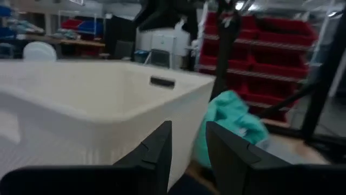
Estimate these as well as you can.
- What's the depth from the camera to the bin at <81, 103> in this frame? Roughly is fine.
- 436 millimetres or so.
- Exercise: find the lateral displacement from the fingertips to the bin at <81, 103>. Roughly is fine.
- Just about 244 millimetres to the left.
